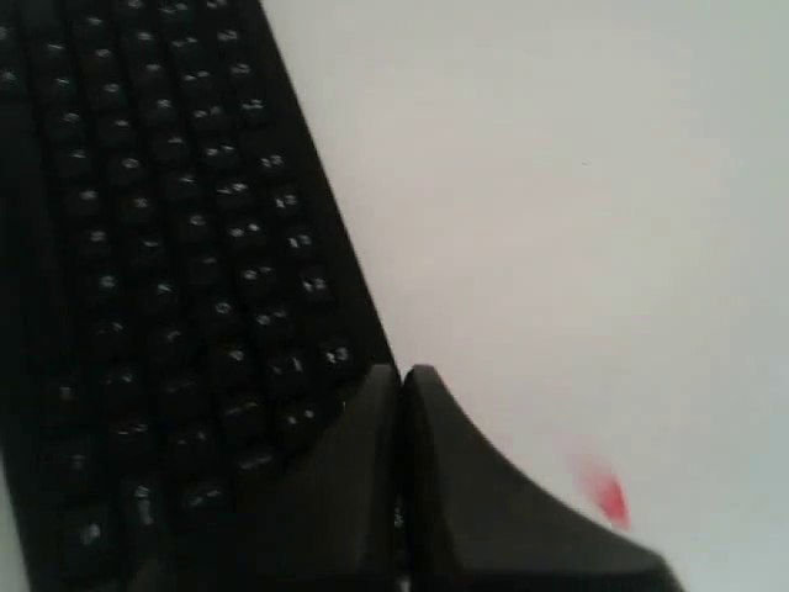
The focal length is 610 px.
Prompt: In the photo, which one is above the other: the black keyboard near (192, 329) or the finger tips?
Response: the black keyboard near (192, 329)

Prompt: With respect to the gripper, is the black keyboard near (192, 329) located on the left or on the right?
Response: left

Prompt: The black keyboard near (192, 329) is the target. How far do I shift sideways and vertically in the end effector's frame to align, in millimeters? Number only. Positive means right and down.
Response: (-75, 26)

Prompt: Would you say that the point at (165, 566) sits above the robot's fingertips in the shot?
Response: no

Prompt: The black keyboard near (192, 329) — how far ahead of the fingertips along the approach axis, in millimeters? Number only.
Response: 105

